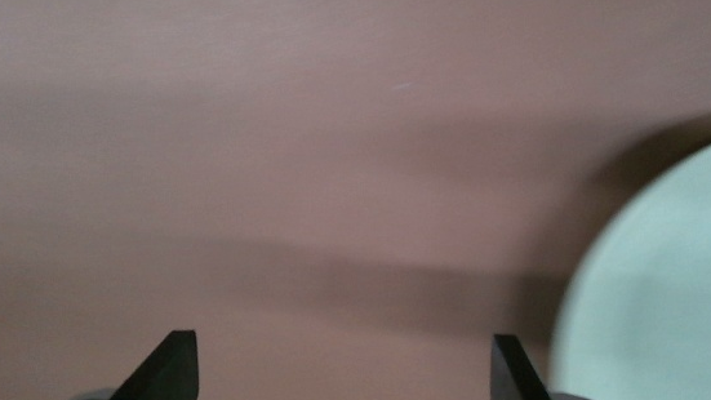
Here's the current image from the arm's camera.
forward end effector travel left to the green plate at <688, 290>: 2 in
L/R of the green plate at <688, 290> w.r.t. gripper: right
